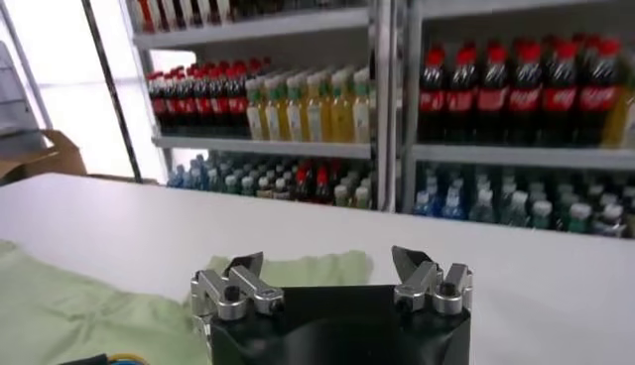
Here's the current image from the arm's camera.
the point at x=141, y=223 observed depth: 18.2 inches
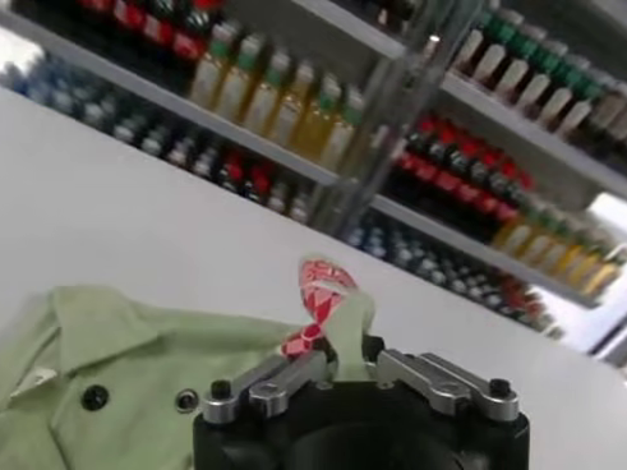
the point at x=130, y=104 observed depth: 47.9 inches
